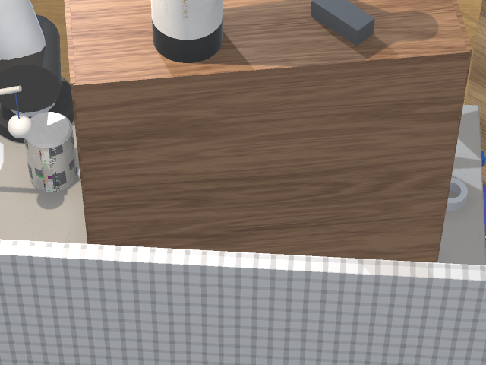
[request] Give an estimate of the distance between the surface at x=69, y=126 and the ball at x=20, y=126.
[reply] Around 15 cm
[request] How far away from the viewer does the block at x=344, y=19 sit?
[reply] Around 198 cm
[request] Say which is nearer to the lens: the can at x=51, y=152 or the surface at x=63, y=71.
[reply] The can at x=51, y=152
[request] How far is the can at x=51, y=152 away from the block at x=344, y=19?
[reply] Around 61 cm
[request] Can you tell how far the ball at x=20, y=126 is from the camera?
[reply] Around 227 cm
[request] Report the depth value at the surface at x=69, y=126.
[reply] Around 241 cm
